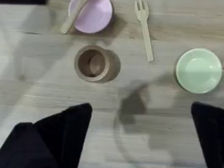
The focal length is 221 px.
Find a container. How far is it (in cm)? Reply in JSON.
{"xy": [92, 63], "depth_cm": 39.0}
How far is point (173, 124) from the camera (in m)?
0.399
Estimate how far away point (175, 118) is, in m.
0.399
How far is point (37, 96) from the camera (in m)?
0.409
